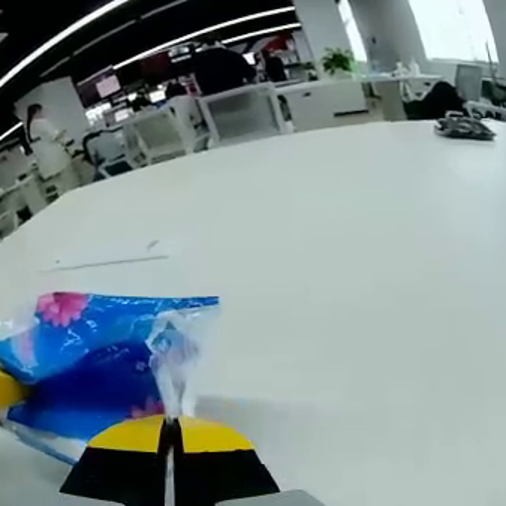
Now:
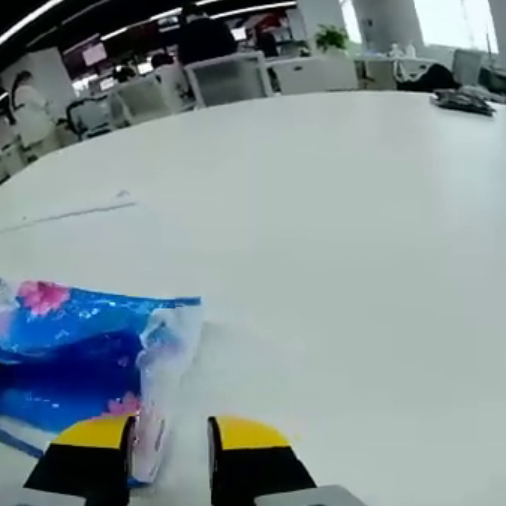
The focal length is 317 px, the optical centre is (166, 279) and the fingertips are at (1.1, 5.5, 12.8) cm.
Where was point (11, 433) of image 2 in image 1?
[53, 448]
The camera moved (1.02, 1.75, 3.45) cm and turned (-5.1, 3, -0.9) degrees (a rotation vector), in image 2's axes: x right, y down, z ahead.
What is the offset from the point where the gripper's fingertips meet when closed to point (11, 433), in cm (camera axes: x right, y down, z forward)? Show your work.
In image 1: (53, 448)
Lens distortion: too large to triangulate
Estimated depth ~ 14.8 cm
Right of the camera ~ -8.8 cm
Down from the camera ~ 8.7 cm
Offset = (right, down, depth) - fingertips = (-8.8, 8.7, 14.8) - (1.1, 5.5, 12.8) = (-9.9, 3.2, 2.0) cm
If I closed now, would that point be between the fingertips? no
